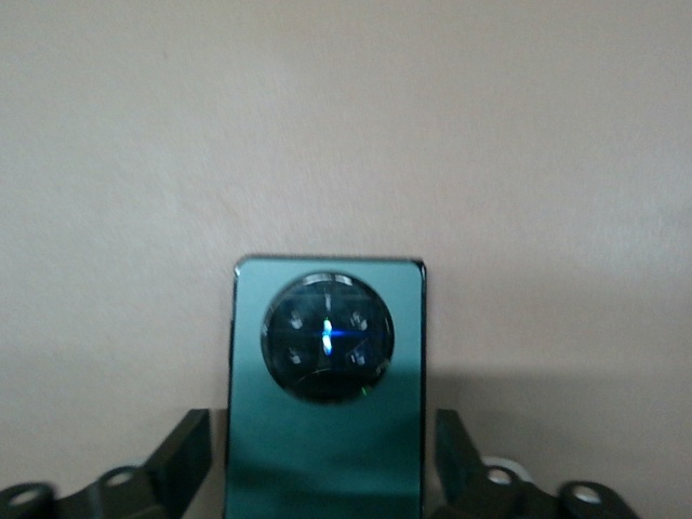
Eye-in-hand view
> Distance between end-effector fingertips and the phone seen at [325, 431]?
3.2 centimetres
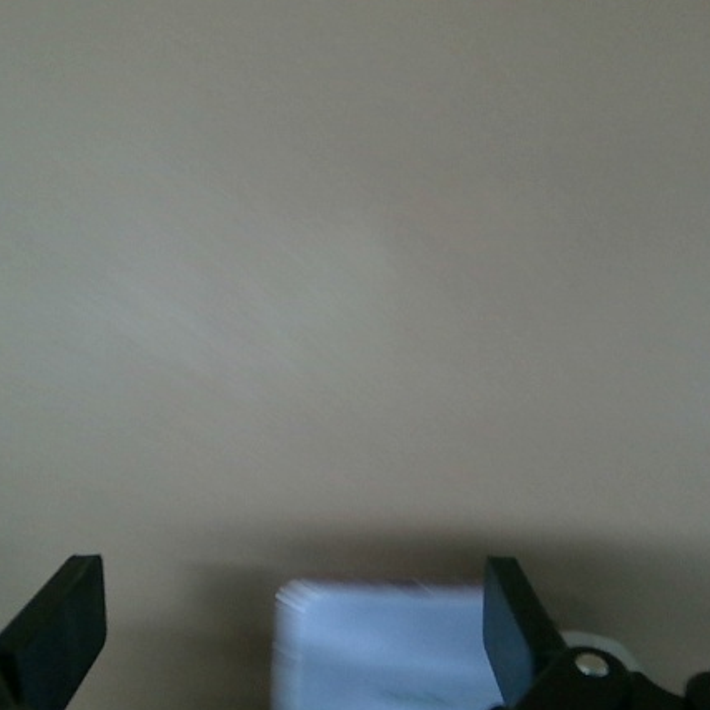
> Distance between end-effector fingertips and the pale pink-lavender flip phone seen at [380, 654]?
4.5 centimetres
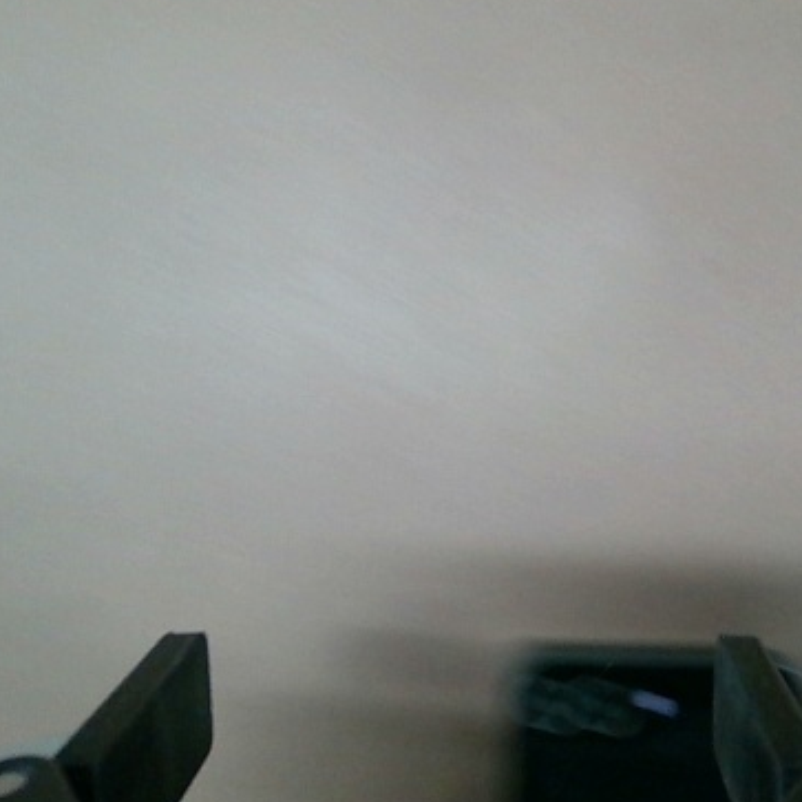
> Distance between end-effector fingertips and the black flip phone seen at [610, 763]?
6.0 centimetres
